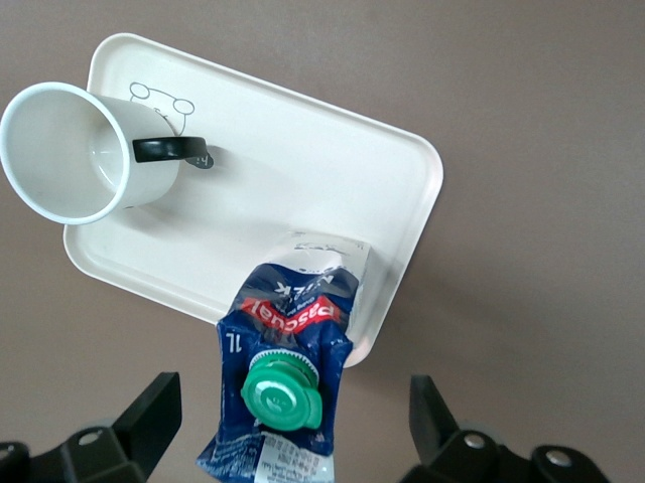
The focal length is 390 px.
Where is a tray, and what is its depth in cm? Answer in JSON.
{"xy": [305, 165], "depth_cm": 33.3}
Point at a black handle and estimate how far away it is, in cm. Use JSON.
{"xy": [173, 148], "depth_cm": 27.8}
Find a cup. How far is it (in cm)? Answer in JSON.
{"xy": [79, 148], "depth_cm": 32.6}
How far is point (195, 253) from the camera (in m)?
0.365
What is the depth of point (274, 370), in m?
0.156
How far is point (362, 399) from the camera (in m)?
0.380
